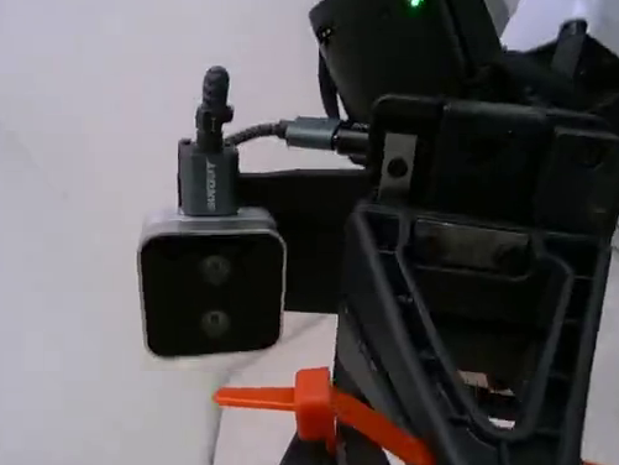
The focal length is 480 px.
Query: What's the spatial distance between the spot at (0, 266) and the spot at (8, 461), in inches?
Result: 10.6 in
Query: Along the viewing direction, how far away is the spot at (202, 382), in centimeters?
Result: 91.4 cm
